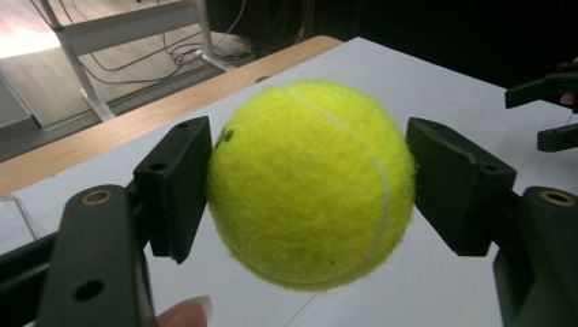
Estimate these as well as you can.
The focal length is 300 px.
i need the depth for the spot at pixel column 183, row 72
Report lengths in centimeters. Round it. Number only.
196
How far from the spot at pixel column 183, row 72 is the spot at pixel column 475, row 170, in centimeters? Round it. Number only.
211
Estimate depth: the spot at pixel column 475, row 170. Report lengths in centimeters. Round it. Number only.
8
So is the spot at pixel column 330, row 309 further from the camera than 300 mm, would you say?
no
